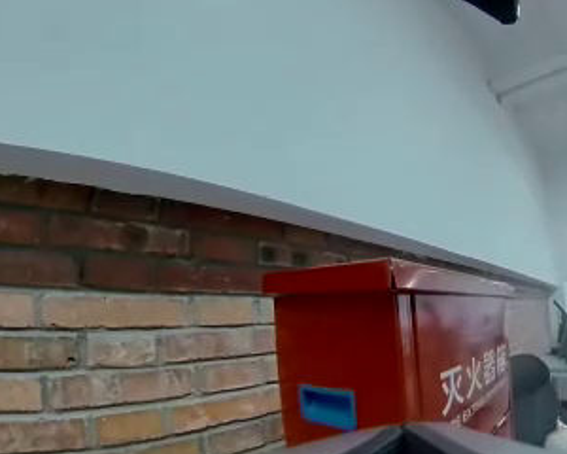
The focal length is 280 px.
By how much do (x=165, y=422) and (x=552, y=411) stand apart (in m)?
1.390

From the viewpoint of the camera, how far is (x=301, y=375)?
0.271m

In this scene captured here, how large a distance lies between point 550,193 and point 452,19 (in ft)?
7.181

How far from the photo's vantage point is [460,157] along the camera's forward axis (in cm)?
96.9

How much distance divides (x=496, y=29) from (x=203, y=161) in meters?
2.184

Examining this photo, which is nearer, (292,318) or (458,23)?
(292,318)

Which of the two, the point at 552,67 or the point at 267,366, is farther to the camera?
the point at 552,67

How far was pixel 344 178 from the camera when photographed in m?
0.582

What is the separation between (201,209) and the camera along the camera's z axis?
0.559m

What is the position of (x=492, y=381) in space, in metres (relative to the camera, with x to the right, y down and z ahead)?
(0.256, 0.198, 0.263)

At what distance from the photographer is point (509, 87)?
5.131 feet

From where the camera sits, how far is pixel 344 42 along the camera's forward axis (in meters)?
0.698

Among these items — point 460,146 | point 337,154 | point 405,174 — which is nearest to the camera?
point 337,154

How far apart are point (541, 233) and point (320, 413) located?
258.1 centimetres

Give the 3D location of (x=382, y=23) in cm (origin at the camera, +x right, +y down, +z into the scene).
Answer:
(26.8, -69.4, 85.5)

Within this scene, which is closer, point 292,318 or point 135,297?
point 292,318

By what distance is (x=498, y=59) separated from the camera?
64.25 inches

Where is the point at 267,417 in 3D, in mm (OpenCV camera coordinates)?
(-54, 353, 494)

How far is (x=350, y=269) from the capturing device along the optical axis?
22.1 centimetres

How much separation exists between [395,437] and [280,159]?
0.469 meters

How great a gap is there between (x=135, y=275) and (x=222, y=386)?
23.3 centimetres

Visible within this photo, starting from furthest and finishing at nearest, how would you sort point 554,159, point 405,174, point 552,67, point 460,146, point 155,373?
point 554,159, point 552,67, point 460,146, point 405,174, point 155,373

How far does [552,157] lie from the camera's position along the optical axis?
2.219 meters
